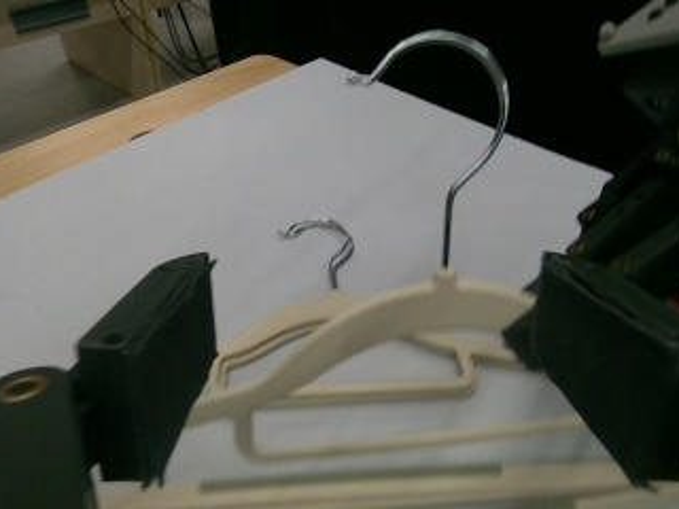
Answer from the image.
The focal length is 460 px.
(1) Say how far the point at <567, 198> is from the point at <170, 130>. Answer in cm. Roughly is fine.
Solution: about 38 cm
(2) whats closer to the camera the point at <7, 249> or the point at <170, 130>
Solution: the point at <7, 249>
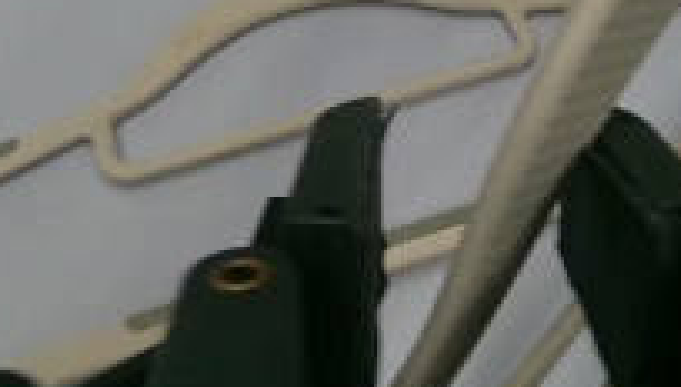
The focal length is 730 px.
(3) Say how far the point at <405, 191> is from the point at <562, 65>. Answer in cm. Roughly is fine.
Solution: about 15 cm
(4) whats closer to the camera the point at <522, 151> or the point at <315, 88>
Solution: the point at <522, 151>
